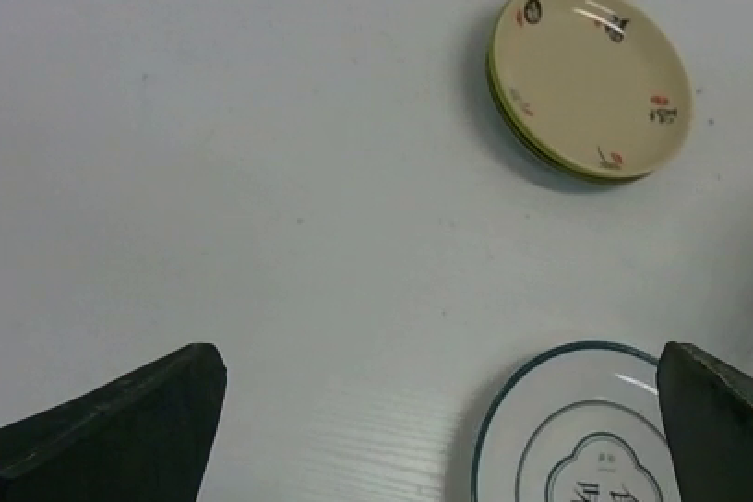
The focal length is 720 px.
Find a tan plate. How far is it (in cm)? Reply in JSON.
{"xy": [593, 80], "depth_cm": 48.8}
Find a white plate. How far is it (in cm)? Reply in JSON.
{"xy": [576, 501], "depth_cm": 41.4}
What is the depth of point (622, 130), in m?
0.483
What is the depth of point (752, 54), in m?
0.573
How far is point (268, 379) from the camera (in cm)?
38.3
